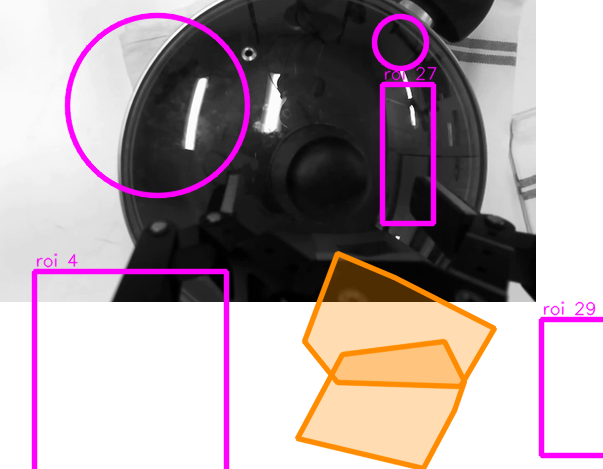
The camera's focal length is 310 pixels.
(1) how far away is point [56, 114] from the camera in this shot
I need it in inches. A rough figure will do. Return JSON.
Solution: {"result_in": 12}
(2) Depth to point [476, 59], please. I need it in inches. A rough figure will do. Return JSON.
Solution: {"result_in": 13}
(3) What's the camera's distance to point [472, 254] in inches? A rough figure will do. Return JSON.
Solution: {"result_in": 4}
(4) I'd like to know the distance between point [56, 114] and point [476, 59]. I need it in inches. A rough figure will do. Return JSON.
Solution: {"result_in": 17}
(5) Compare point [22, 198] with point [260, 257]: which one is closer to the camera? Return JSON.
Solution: {"result": "point [260, 257]"}
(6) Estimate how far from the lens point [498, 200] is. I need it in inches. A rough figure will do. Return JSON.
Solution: {"result_in": 14}
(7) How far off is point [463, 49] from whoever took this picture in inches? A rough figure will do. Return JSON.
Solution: {"result_in": 13}
